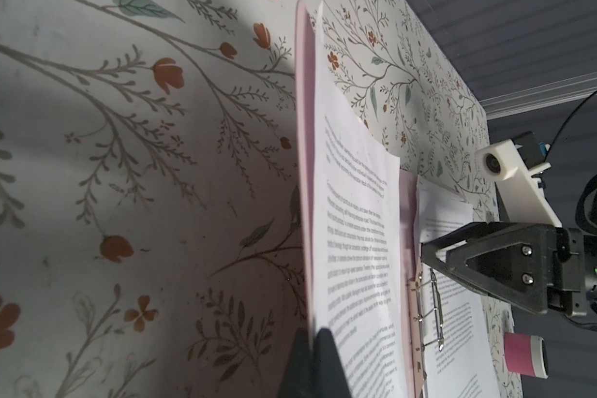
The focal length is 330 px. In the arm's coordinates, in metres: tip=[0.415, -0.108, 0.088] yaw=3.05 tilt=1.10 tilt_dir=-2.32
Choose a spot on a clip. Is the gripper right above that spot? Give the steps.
Clip: at (433, 313)
Where the gripper would land: (176, 328)
Offset right in the picture ~ 0.264 m
Offset up in the picture ~ -0.015 m (measured in the arm's xy plane; from this camera angle, the point appears above the landing spot)
Picture right, in the arm's axes = (cos(yaw), sin(yaw)) = (cos(3.05), sin(3.05)) = (-0.996, 0.091)
Picture up, in the arm's axes = (-sin(yaw), cos(yaw)) = (-0.091, -0.996)
Move = offset right * picture right + offset up * picture up = 0.264 * (-0.996, 0.091) + (-0.015) * (-0.091, -0.996) = (-0.262, 0.039) m
Goal = tip + move = (0.415, -0.108) + (-0.262, 0.039) = (0.153, -0.069) m
Length of the move = sqrt((-0.262)**2 + 0.039**2) = 0.265 m
Lined up (within 0.02 m)? 0.265 >= 0.02, so no
